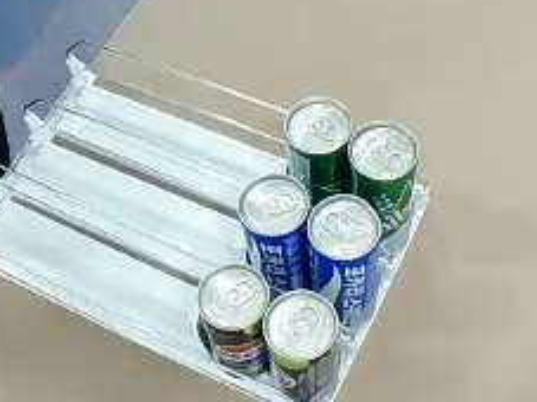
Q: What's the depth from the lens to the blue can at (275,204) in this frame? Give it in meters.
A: I'd say 0.603 m.
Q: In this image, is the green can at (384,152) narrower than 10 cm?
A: yes
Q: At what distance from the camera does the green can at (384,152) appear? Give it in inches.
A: The depth is 24.1 in.
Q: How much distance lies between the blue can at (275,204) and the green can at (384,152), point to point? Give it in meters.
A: Just about 0.090 m.
